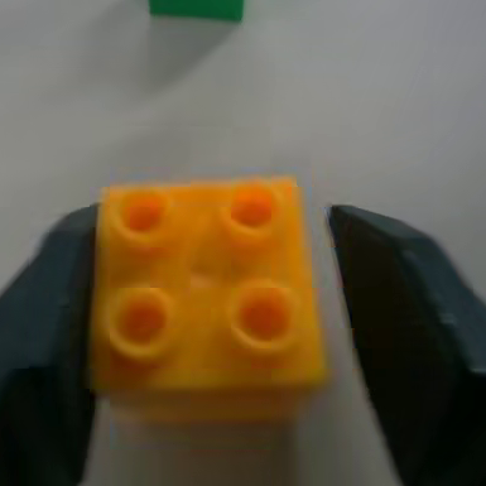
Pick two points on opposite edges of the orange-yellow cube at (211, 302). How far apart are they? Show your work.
Actual size ≈ 3.5 cm
Opposite edges: (92, 308), (314, 298)
Size in pixels = √((314 − 92)² + (308 − 298)²) = 222 px
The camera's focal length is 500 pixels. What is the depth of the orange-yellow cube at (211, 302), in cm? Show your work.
Depth = focal length × actual size / size in pixels = 500 × 3.5 / 222 = 7.9 cm
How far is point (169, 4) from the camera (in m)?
0.163
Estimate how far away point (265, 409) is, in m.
0.084
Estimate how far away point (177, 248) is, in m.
0.083
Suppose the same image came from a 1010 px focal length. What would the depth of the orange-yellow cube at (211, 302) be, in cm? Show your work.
Depth = focal length × actual size / size in pixels = 1010 × 3.5 / 222 = 15.9 cm
